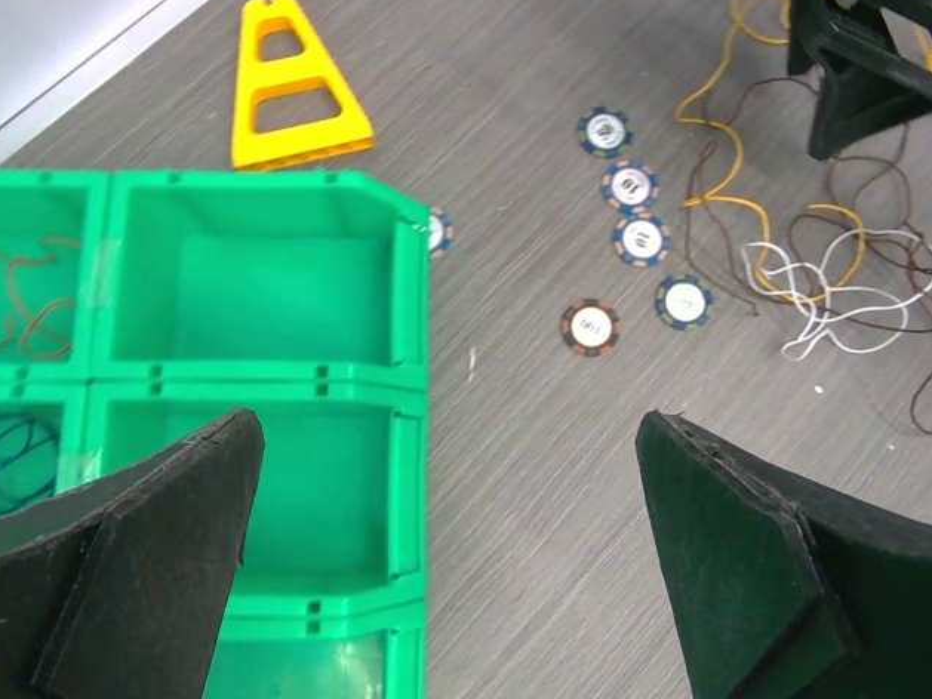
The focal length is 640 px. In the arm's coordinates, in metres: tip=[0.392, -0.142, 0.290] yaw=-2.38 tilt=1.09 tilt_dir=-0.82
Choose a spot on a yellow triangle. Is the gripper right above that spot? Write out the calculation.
Yellow triangle: pixel (268, 77)
Spot straight below the gripper: (449, 465)
Error right in the picture ~ -0.128 m
Error up in the picture ~ 0.264 m
Picture right, in the arm's axes = (cos(yaw), sin(yaw)) = (cos(-2.38), sin(-2.38)) = (-0.724, -0.690)
Picture up, in the arm's axes = (-sin(yaw), cos(yaw)) = (0.690, -0.724)
Move = error right * picture right + error up * picture up = -0.128 * (-0.724, -0.690) + 0.264 * (0.690, -0.724) = (0.275, -0.103) m
Goal = tip + move = (0.392, -0.142) + (0.275, -0.103) = (0.667, -0.245) m
Length of the move = sqrt(0.275**2 + (-0.103)**2) = 0.294 m
Lined up (within 0.02 m)? 0.294 >= 0.02, so no
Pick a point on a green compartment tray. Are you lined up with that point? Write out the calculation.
Green compartment tray: pixel (15, 213)
Spot straight below the gripper: (449, 465)
Error right in the picture ~ -0.269 m
Error up in the picture ~ 0.149 m
Picture right, in the arm's axes = (cos(yaw), sin(yaw)) = (cos(-2.38), sin(-2.38)) = (-0.724, -0.690)
Picture up, in the arm's axes = (-sin(yaw), cos(yaw)) = (0.690, -0.724)
Move = error right * picture right + error up * picture up = -0.269 * (-0.724, -0.690) + 0.149 * (0.690, -0.724) = (0.298, 0.078) m
Goal = tip + move = (0.392, -0.142) + (0.298, 0.078) = (0.690, -0.064) m
Length of the move = sqrt(0.298**2 + 0.078**2) = 0.308 m
Lined up (within 0.02 m)? 0.308 >= 0.02, so no
